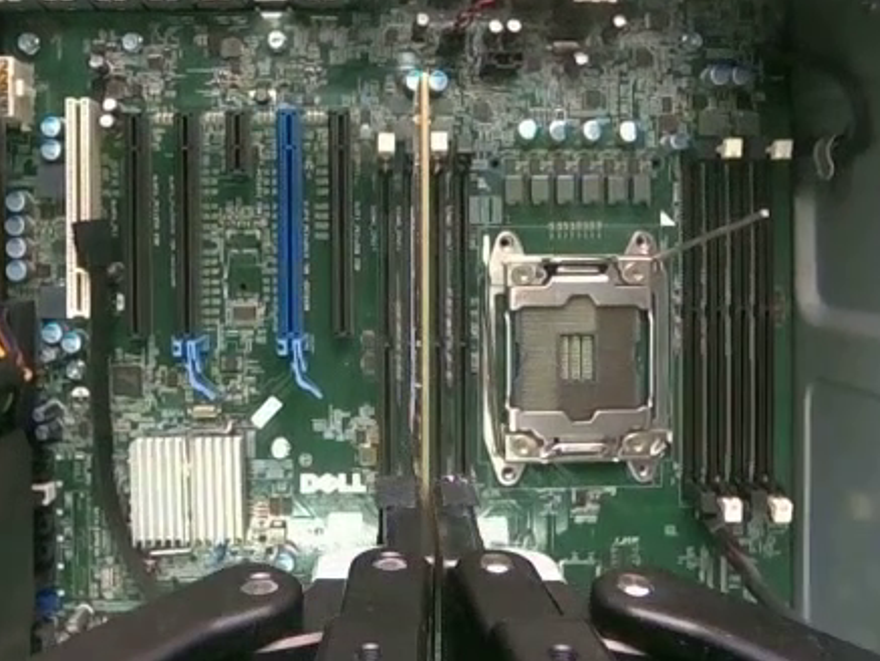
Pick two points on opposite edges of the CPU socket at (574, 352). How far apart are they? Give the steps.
True size ≈ 8.2 cm
Endpoints: (573, 257), (577, 461)
Size in pixels = √((577 - 573)² + (461 - 257)²) = 204 px
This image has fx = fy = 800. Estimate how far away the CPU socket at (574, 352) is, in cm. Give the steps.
Depth = focal length · true size / size in pixels = 800 · 8.2 / 204 = 32.2 cm
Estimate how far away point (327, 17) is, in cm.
32.3
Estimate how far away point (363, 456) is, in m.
0.321
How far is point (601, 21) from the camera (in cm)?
32.4
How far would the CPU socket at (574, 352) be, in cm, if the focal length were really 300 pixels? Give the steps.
Depth = focal length · true size / size in pixels = 300 · 8.2 / 204 = 12.1 cm
